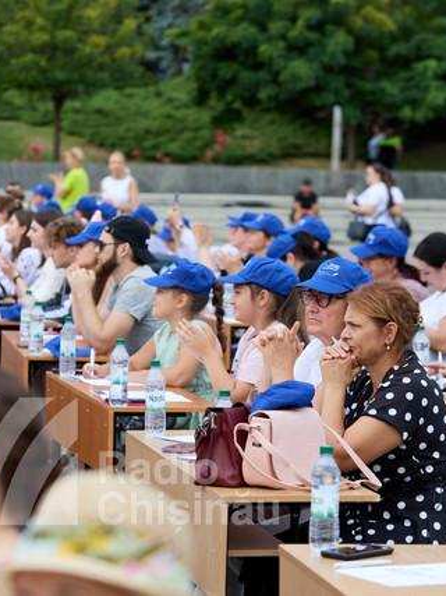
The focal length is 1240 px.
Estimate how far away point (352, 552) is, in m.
4.059
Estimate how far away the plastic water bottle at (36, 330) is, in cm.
875.8
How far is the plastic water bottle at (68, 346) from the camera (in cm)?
785.9
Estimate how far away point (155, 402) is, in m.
6.074
